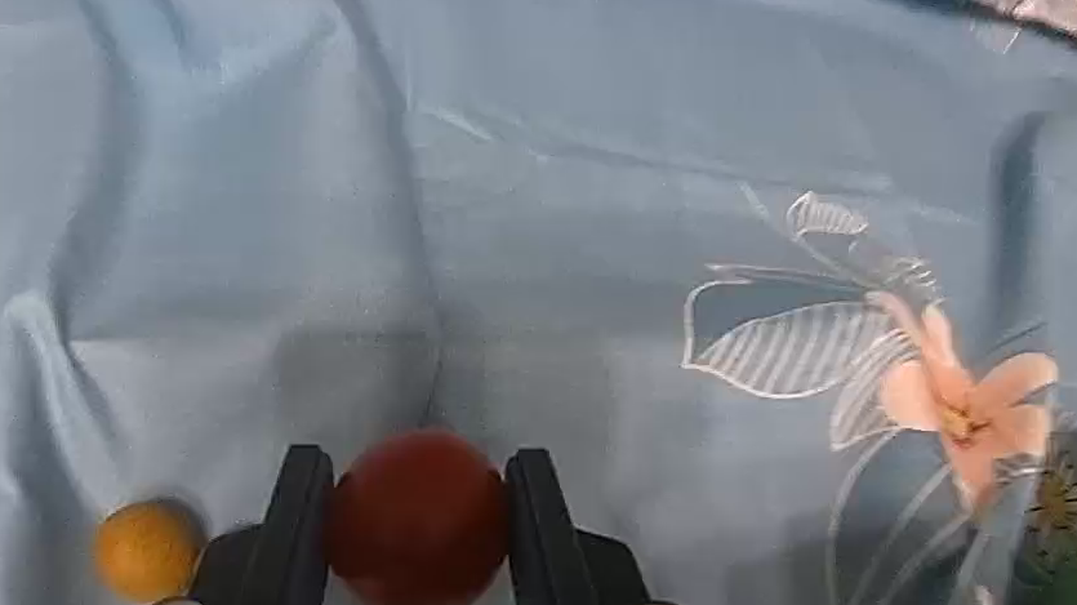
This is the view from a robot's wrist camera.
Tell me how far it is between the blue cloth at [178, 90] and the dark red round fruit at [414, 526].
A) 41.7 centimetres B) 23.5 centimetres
B
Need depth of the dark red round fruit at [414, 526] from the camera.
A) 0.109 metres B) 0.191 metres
A
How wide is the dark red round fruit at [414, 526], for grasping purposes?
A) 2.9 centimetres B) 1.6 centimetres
A
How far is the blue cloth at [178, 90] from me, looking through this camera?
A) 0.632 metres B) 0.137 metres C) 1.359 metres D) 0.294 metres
D
